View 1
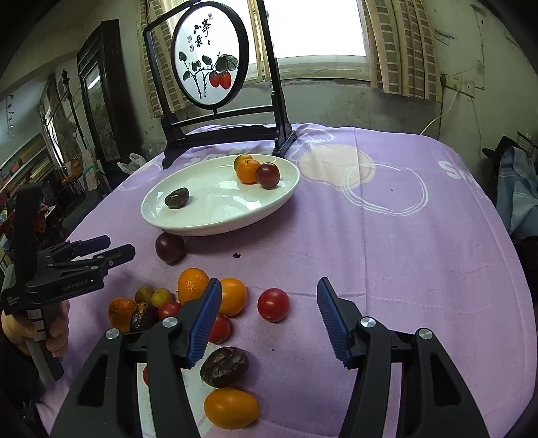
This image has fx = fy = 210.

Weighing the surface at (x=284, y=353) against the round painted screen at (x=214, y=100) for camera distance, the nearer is the surface at (x=284, y=353).
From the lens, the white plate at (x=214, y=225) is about 215 millimeters away.
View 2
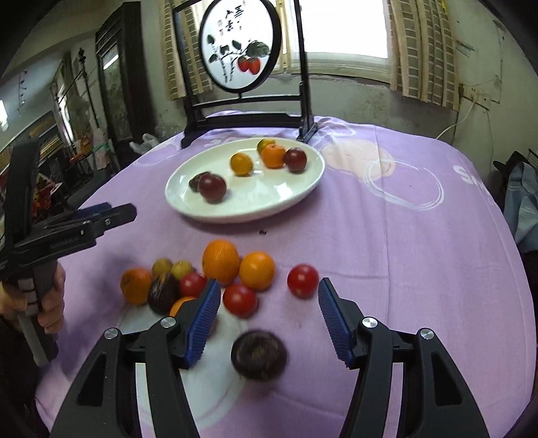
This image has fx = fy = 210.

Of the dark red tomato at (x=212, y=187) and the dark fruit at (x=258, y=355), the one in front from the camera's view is the dark fruit.
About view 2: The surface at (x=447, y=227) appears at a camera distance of 206 millimeters.
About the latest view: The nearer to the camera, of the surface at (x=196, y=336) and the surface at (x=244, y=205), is the surface at (x=196, y=336).
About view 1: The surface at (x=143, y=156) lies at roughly 1370 millimeters from the camera.
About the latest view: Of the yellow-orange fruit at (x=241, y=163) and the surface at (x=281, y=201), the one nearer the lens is the surface at (x=281, y=201).
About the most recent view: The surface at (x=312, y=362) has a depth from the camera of 140 millimeters.
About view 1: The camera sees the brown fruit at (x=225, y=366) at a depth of 127 millimeters.
